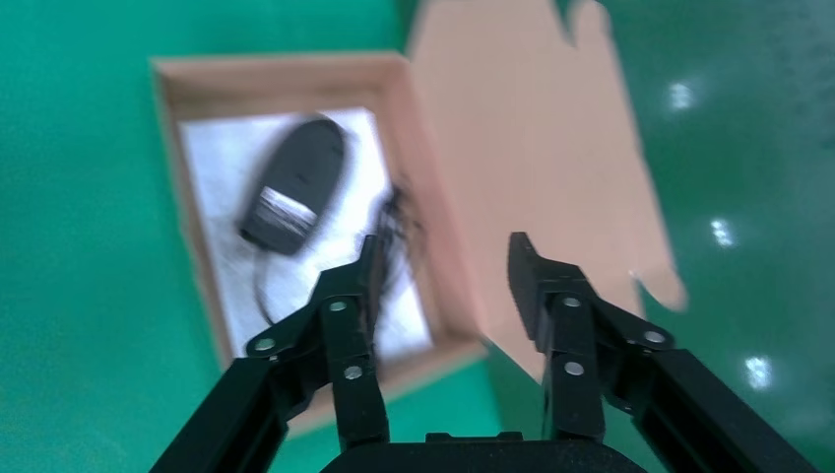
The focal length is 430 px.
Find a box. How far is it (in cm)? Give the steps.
Location: (508, 137)
Endpoints: (390, 53), (457, 365)
Size in the image = √((457 − 390)² + (365 − 53)²) = 319 px
Real size ≈ 25.1 cm
Distance = focal length × real size / size in the image = 430 × 25.1 / 319 = 33.8 cm
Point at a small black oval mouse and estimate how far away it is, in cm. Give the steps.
Location: (293, 189)
Endpoints: (263, 247), (331, 121)
Size in the image = √((331 − 263)² + (247 − 121)²) = 143 px
Real size ≈ 10.8 cm
Distance = focal length × real size / size in the image = 430 × 10.8 / 143 = 32.5 cm
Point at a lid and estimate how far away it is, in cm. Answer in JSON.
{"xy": [523, 93], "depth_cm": 38.3}
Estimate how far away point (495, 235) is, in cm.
35.5
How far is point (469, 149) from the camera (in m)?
0.356
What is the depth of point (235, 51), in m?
0.332
